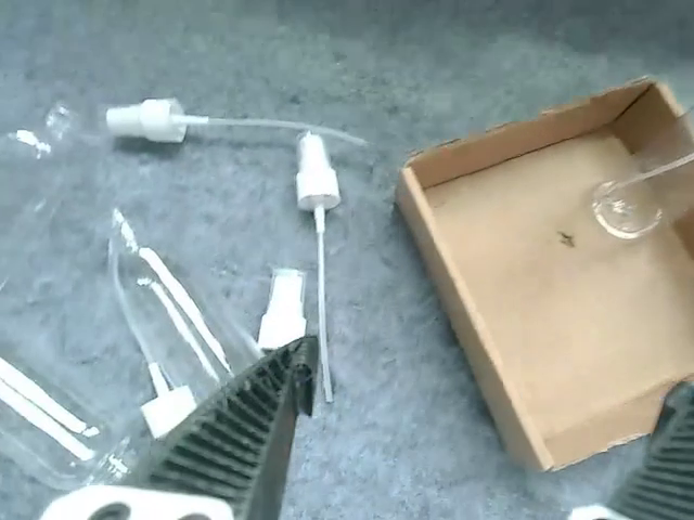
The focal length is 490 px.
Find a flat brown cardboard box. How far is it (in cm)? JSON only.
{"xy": [521, 282], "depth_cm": 27.4}
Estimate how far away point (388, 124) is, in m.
0.302
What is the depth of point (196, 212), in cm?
27.9
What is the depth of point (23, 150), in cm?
28.3
